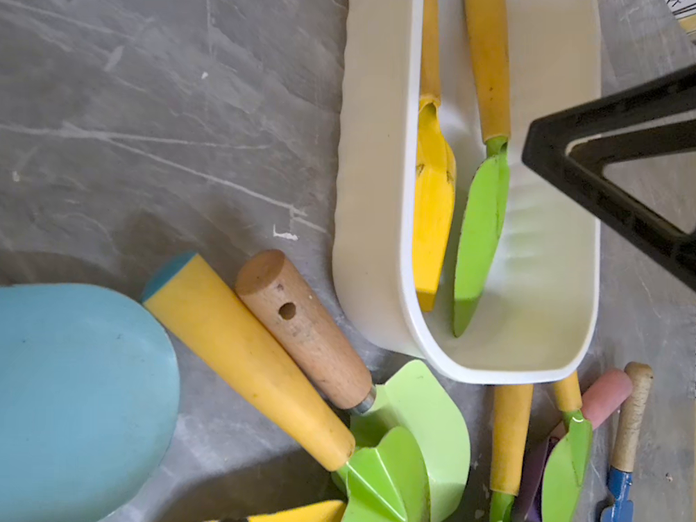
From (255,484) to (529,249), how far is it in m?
0.211

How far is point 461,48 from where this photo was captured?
0.298 meters

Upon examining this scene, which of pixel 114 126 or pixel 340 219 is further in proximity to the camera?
pixel 340 219

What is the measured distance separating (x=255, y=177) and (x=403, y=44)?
8.0 centimetres

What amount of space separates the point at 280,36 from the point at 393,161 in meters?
0.089

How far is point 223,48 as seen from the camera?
204mm

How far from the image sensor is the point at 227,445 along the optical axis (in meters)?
0.191

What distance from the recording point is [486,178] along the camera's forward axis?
0.840 feet

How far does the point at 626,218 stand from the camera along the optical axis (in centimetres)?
14.4

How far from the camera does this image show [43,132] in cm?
16.1

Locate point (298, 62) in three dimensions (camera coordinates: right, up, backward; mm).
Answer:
(-23, 88, -227)

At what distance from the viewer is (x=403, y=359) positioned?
10.00 inches

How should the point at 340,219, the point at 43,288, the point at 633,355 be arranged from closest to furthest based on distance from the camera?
the point at 43,288 → the point at 340,219 → the point at 633,355

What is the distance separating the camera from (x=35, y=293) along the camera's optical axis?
0.477ft

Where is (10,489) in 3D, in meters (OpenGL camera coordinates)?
(-0.104, -0.066, -0.145)

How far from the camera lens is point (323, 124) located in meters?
0.234

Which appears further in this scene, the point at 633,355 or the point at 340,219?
the point at 633,355

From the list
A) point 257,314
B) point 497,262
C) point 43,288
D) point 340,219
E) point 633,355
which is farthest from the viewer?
point 633,355

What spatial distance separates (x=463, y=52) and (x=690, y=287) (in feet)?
0.715

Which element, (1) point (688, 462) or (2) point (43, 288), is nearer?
(2) point (43, 288)

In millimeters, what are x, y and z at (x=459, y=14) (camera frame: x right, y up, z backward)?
(72, 146, -299)

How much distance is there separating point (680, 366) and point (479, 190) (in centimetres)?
46.2

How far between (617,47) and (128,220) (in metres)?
0.499
